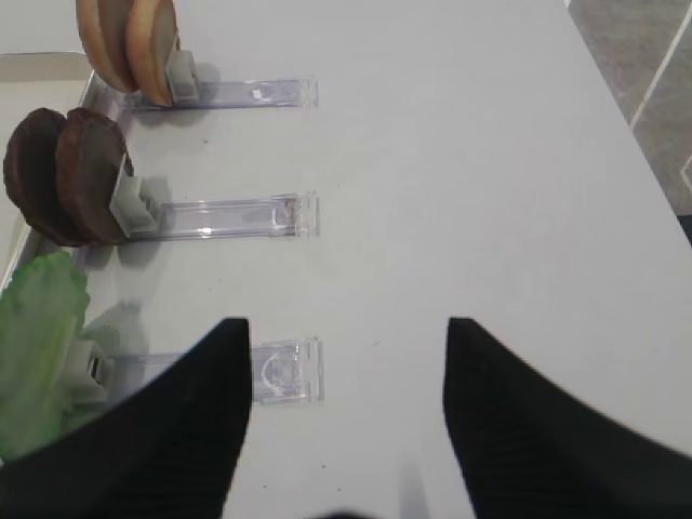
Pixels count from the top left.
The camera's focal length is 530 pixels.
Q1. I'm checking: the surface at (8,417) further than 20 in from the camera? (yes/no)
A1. no

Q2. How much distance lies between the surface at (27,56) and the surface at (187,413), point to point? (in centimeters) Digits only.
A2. 52.5

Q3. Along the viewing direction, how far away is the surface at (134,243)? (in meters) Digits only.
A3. 0.389

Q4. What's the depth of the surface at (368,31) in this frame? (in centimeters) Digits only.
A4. 55.4

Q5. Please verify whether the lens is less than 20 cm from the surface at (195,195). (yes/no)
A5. no

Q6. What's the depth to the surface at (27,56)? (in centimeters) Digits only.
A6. 48.5

